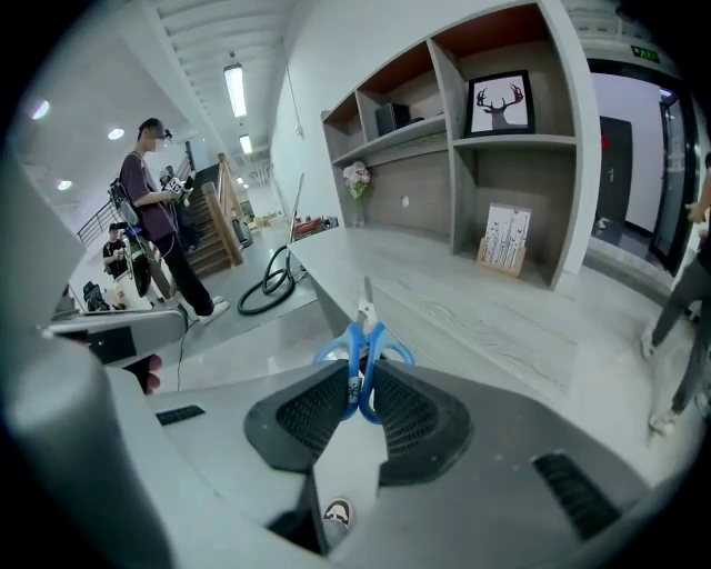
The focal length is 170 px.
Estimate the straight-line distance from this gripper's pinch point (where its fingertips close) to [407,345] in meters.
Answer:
0.139

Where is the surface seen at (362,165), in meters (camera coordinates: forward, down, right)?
(0.679, -0.523, 0.012)

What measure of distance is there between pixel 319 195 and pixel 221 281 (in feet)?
5.503

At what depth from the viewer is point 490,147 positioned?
0.258 metres

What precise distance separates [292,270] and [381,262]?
51.07 inches

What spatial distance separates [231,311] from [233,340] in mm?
388

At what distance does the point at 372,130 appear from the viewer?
0.463 m

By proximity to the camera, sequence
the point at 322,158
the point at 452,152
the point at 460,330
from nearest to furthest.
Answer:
the point at 460,330, the point at 452,152, the point at 322,158

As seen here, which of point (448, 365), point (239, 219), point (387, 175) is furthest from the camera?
point (239, 219)

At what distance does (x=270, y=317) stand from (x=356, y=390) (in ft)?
3.697

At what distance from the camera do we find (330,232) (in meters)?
0.839

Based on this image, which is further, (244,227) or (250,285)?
(244,227)

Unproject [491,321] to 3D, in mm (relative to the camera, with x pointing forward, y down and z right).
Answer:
(214, 65, 201)

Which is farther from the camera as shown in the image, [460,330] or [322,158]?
[322,158]

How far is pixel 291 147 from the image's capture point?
1.741 meters

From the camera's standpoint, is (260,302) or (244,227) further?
(244,227)

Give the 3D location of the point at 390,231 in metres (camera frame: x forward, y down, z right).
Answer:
(0.672, -0.197, 0.125)

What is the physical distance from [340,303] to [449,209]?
46.3 centimetres

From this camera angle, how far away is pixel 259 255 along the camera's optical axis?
244.0cm

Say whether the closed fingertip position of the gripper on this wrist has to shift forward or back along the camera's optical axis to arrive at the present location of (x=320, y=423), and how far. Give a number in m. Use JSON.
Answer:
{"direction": "back", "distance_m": 0.034}

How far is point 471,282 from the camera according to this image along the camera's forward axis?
0.301 m

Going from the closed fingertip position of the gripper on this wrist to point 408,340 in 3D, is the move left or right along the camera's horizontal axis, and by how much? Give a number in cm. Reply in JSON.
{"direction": "right", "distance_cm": 7.5}

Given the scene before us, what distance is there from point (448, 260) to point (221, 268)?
10.061 ft

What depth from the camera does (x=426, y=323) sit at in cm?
24.3

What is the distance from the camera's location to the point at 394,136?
0.390 m

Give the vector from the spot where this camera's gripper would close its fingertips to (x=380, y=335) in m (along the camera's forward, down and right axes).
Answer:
(0.023, -0.009, 0.023)

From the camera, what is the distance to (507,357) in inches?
6.38
